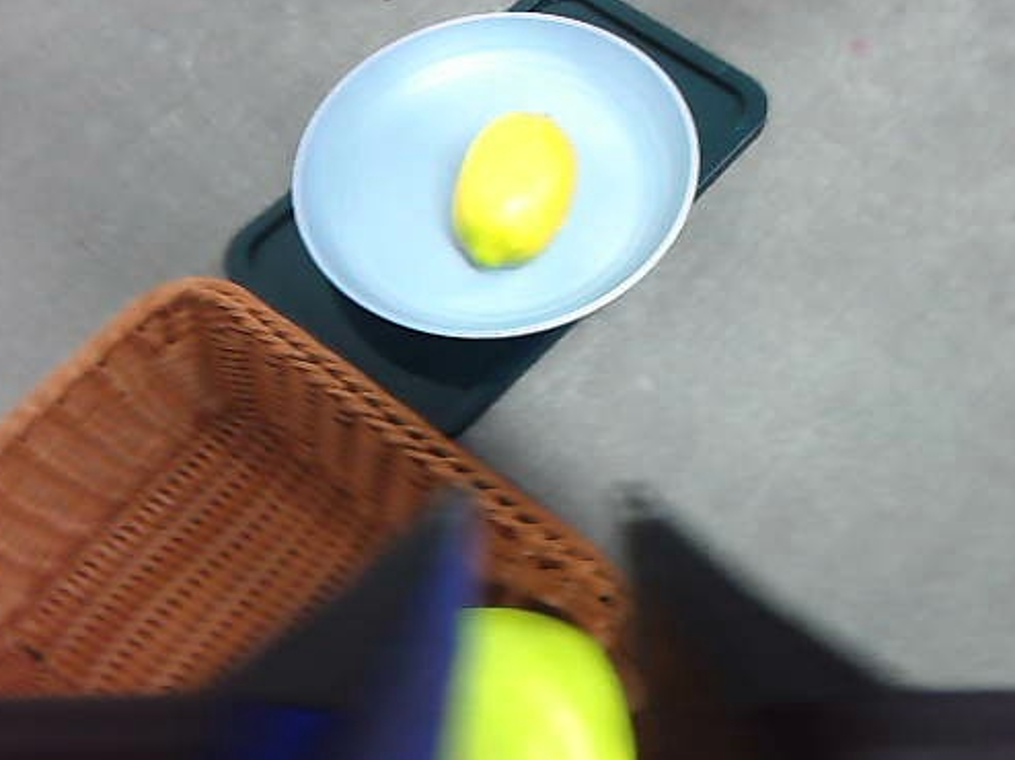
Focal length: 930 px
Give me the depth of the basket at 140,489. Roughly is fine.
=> 416 millimeters
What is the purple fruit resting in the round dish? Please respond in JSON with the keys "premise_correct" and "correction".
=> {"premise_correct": false, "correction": "The fruit in the round dish is not purple; it is yellow and appears to be a lemon."}
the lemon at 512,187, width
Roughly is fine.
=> 55 millimeters
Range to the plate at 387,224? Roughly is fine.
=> 480 millimeters
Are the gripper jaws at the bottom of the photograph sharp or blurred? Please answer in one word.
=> Blurred
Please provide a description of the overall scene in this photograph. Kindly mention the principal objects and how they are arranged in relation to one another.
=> A pale blue round dish holding a yellow lemon rests on a dark green rectangular object with rounded corners, upon a grey surface. A brown woven basket stands at the lower left. At the bottom edge, a dark gripper is visible with a bright yellow-green rounded object between its jaws.
